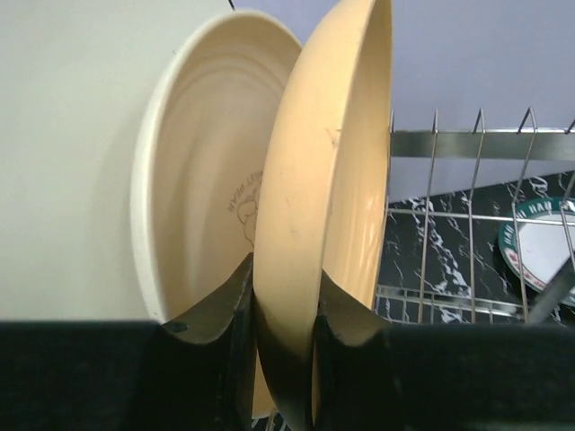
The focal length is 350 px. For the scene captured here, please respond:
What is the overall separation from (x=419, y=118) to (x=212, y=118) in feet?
1.47

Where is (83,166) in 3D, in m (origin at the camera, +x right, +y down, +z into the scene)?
(-0.079, -0.020, 0.134)

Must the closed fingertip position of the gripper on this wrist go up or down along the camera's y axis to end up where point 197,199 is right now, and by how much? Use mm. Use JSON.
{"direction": "up", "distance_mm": 28}

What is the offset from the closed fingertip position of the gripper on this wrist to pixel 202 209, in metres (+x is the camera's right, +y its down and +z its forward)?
(-0.040, -0.024, 0.020)

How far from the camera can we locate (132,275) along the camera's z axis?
0.492 ft

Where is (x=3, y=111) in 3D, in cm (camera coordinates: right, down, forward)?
(-9.2, -3.4, 11.1)

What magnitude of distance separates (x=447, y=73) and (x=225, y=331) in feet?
1.71

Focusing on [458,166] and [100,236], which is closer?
[100,236]

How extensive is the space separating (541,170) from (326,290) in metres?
0.72

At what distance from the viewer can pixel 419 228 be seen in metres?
0.64

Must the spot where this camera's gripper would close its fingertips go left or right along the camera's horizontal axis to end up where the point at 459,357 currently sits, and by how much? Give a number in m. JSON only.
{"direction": "right", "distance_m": 0.018}

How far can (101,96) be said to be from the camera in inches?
5.56

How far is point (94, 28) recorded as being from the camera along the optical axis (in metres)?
0.14

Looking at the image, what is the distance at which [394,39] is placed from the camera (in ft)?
1.44

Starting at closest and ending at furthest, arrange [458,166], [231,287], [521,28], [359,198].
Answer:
[231,287] → [359,198] → [521,28] → [458,166]

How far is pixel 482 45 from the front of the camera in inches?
17.70

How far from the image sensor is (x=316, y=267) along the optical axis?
88 mm

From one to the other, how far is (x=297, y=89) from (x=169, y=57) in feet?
0.34

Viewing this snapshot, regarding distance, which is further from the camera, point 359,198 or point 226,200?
point 359,198

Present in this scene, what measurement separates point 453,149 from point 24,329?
29.0 centimetres

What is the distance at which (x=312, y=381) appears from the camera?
0.330 ft

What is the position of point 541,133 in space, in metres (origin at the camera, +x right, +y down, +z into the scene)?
(0.177, -0.060, 0.242)

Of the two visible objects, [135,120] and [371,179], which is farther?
[371,179]

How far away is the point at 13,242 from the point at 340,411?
113 millimetres

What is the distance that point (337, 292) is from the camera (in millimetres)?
99

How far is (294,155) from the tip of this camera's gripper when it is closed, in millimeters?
68

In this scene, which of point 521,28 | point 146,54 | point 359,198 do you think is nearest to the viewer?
point 146,54
